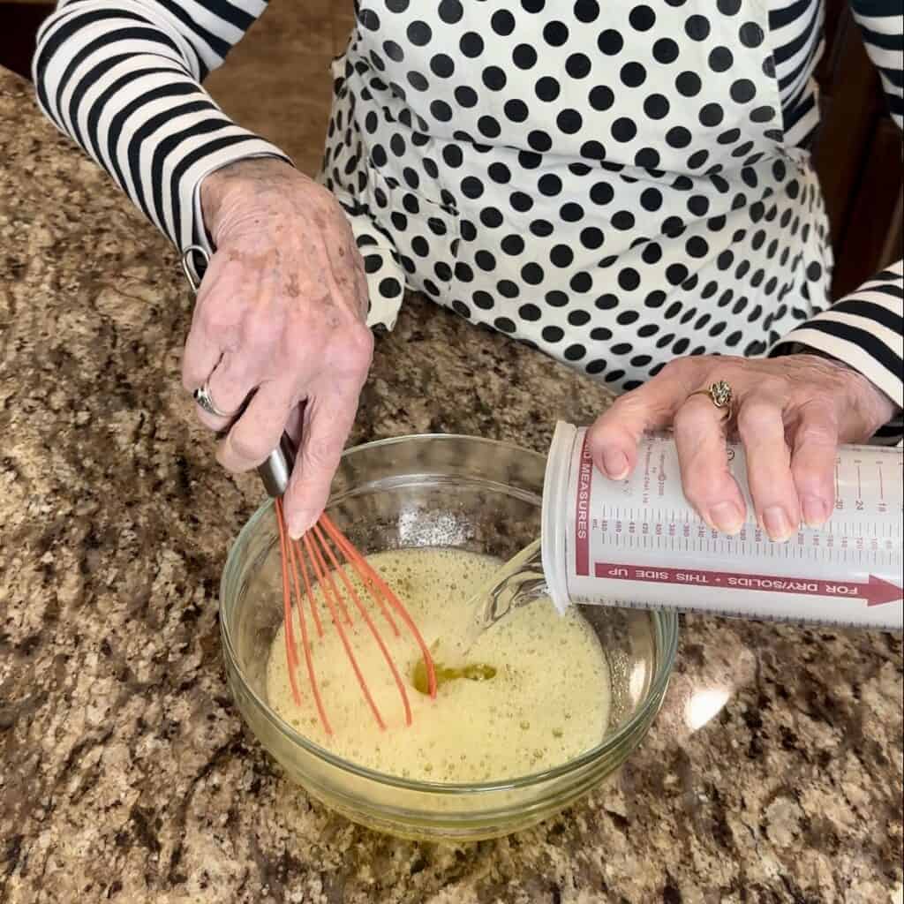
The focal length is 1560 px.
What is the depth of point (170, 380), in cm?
81.2
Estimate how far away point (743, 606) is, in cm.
60.7
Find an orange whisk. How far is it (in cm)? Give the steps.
Position in the image: (323, 570)
Endpoints: (182, 259), (384, 726)
Apparent size = √((384 - 182)² + (726 - 259)²) = 509 px
Real size ≈ 22.5 cm
Depth = focal length · real size / apparent size = 1560 · 22.5 / 509 = 69.0 cm
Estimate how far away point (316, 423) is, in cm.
66.3
